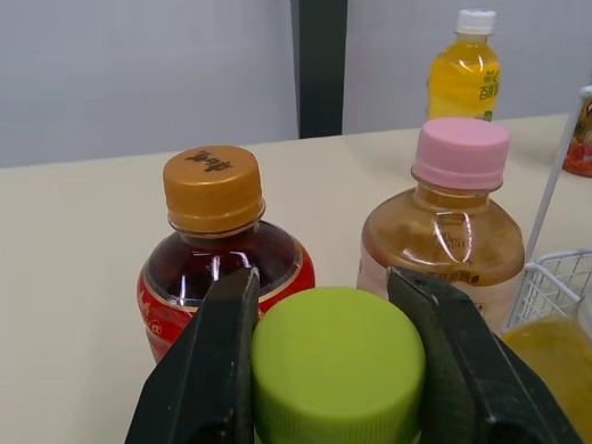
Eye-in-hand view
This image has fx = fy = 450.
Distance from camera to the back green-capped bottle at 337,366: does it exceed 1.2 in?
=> Yes
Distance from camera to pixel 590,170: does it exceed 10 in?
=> Yes
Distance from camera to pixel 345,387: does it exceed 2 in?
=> Yes
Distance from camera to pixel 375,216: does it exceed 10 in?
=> No
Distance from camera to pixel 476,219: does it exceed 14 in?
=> No
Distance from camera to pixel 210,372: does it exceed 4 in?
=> No
